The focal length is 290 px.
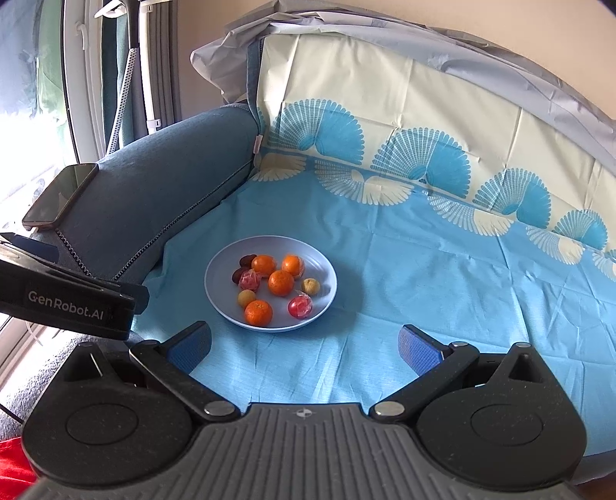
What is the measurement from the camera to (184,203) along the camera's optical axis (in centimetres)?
50.6

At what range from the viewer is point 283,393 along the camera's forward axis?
311 mm

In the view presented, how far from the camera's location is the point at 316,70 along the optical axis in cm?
64.0

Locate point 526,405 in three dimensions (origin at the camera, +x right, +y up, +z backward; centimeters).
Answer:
(5.3, -3.6, -4.7)

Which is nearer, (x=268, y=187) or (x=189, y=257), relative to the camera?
(x=189, y=257)

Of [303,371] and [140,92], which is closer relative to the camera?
[303,371]

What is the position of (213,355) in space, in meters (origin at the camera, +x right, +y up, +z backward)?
(-0.117, -0.124, -0.339)

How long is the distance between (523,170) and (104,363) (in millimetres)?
881

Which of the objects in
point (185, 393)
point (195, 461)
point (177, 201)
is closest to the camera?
point (195, 461)

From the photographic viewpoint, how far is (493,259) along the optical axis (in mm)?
533

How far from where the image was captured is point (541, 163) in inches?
22.17

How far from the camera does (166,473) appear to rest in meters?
0.035

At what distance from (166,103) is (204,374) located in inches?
40.34

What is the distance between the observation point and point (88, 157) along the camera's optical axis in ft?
2.929

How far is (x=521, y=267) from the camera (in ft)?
1.689

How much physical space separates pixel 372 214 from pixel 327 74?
39.0cm

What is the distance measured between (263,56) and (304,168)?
0.352 metres
